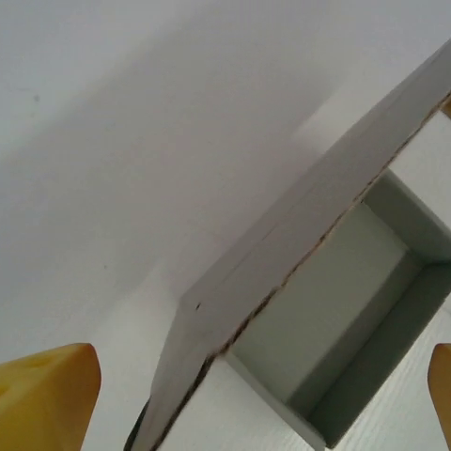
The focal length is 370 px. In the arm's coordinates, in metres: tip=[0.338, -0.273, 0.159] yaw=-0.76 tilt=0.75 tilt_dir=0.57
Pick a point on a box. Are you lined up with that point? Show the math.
Box: at (317, 354)
Going straight down, the gripper lands at: (220, 340)
Error right in the image ≈ 0.063 m
Error up in the image ≈ -0.009 m
Image right, in the arm's axes = (cos(yaw), sin(yaw)) = (cos(-0.76), sin(-0.76)) = (0.725, -0.689)
Image up, in the arm's axes = (-sin(yaw), cos(yaw)) = (0.689, 0.725)
Move = error right × image right + error up × image up = 0.063 × (0.725, -0.689) + (-0.009) × (0.689, 0.725) = (0.039, -0.050) m
Target = tip + move = (0.338, -0.273) + (0.039, -0.050) = (0.377, -0.323) m
Distance to move = √(0.039² + (-0.050)²) = 0.063 m
Lined up (within 0.02 m)? 0.063 ≥ 0.02, so no
